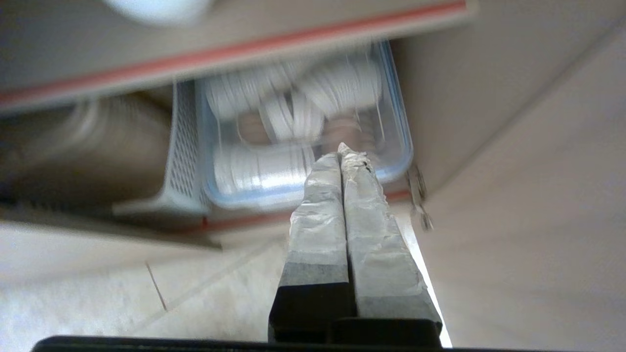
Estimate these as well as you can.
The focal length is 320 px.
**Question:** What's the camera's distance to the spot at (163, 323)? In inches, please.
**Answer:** 28.5 inches

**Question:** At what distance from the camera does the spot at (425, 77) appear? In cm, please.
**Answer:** 41.6 centimeters

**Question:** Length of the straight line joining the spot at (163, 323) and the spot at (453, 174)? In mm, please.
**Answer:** 711 millimeters

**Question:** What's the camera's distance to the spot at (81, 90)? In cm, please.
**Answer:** 29.8 centimeters

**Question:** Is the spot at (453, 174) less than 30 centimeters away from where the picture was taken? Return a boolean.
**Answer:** false

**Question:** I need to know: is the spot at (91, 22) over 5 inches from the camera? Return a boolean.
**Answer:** true

